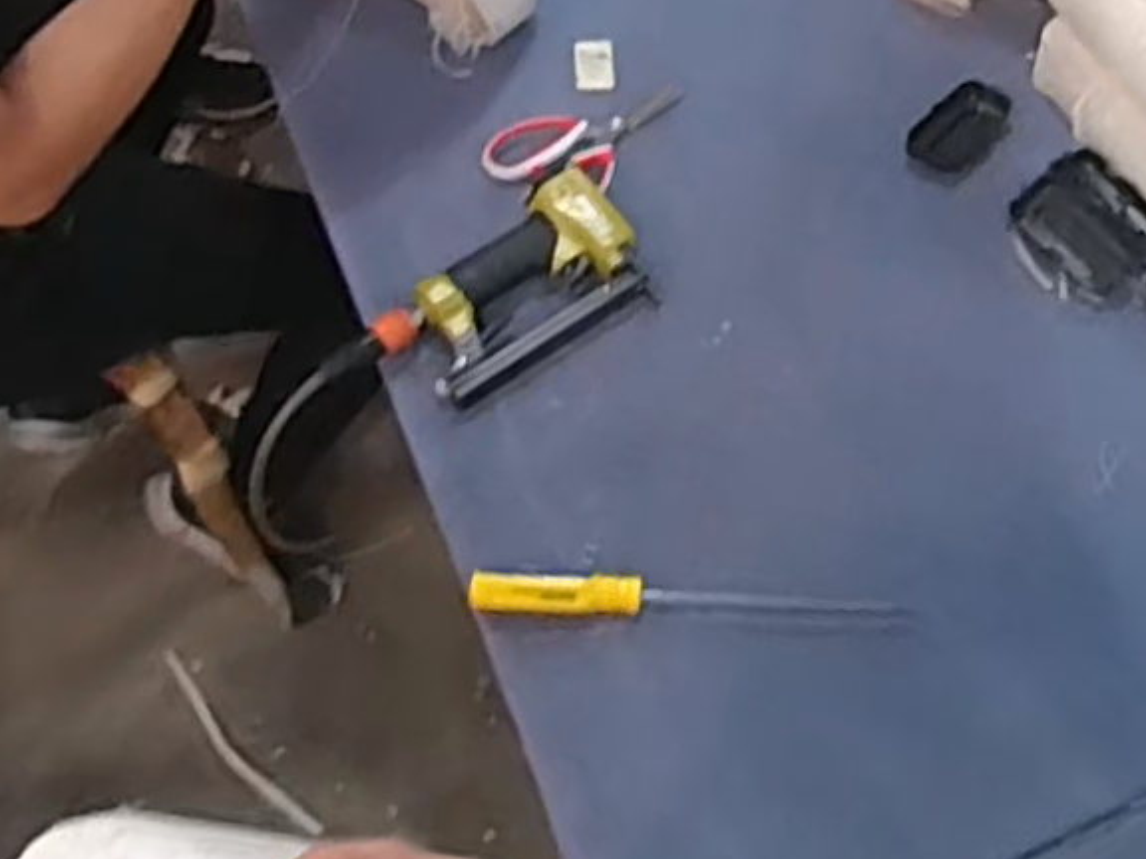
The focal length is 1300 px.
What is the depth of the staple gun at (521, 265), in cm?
102.6
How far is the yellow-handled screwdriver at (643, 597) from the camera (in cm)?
89.7
